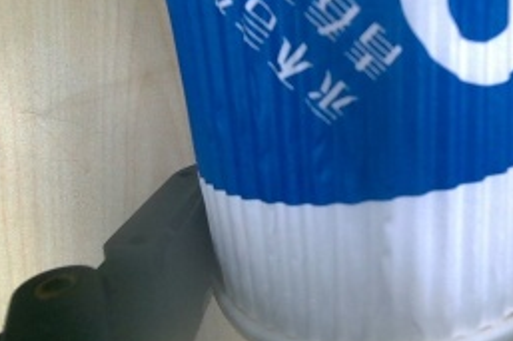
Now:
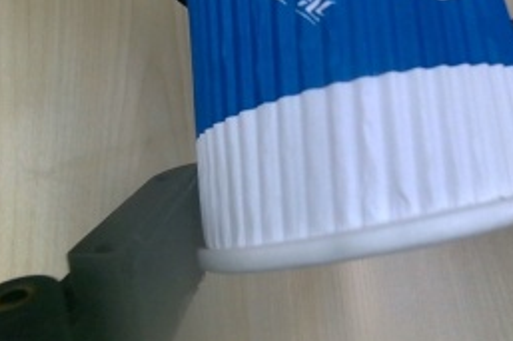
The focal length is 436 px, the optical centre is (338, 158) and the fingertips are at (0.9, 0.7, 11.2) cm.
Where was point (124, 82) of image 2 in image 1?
[116, 13]
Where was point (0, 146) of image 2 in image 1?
out of view
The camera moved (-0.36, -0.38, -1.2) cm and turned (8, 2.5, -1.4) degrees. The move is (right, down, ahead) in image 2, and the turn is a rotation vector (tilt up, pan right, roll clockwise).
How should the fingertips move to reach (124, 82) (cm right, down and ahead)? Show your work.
In image 1: (116, 13)
Lens distortion: small
With the camera's turn undone = (116, 13) rotated by (-8, -2.5, 1.4) degrees = (103, 70)
Shift in x = 103 − 124 = -21 px
Pixels from centre = 103 − 338 = -235 px
Depth = (focal length × move right − pixels from centre × move ahead) ÷ shift = (436 × (-0.36) − (-235) × (-1.2)) ÷ (-21) = (-156.96 − 282) ÷ (-21) = -438.96 ÷ (-21) = 20.9 cm
Right of the camera = (x − centre x) × depth ÷ focal length = (124 − 338) × 20.9 ÷ 436 = -10.3 cm
Down from the camera = (y − centre y) × depth ÷ focal length = (82 − 158) × 20.9 ÷ 436 = -3.6 cm
From the fingertips = (right, down, depth) − fingertips = (-10.3, -3.6, 20.9) − (0.9, 0.7, 11.2) = (-11.2, -4.3, 9.7) cm
Would closing now pinch that exact spot? no
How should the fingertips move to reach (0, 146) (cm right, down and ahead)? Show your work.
In image 1: out of view, so can't triangulate
Estimated depth ≈ 18.8 cm
Right of the camera = (x − centre x) × depth ÷ focal length = (0 − 338) × 18.8 ÷ 436 = -14.6 cm
Down from the camera = (y − centre y) × depth ÷ focal length = (146 − 158) × 18.8 ÷ 436 = -0.5 cm
From the fingertips = (right, down, depth) − fingertips = (-14.6, -0.5, 18.8) − (0.9, 0.7, 11.2) = (-15.5, -1.2, 7.6) cm
Would closing now pinch that exact spot? no
